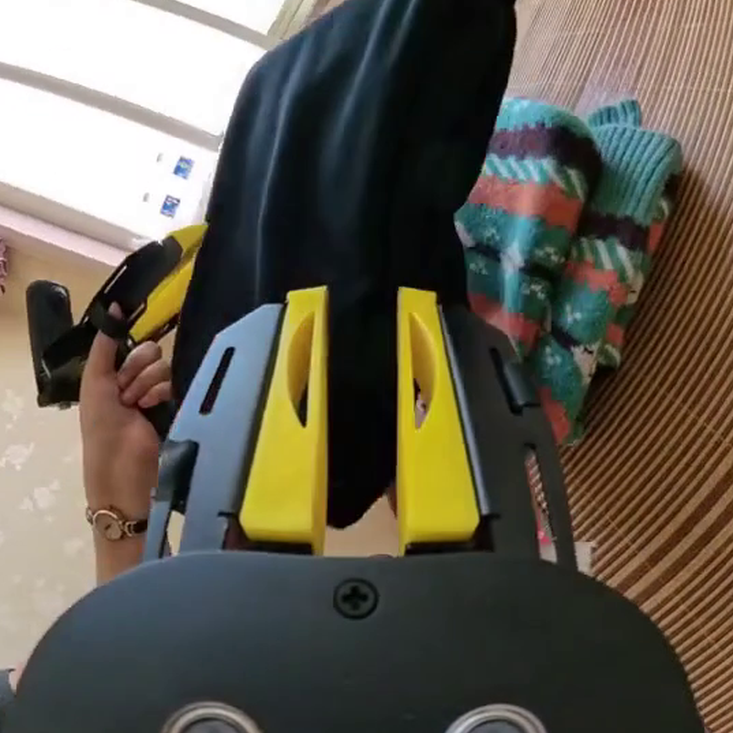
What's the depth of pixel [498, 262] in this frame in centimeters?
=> about 29.7 centimeters
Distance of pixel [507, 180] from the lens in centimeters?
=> about 28.3 centimeters
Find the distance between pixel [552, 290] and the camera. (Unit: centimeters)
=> about 26.7 centimeters
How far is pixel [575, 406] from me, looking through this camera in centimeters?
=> about 25.1 centimeters
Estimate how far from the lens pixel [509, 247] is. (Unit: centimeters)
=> about 28.4 centimeters
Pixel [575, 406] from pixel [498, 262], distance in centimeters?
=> about 12.9 centimeters
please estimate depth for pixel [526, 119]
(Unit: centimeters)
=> about 26.0 centimeters
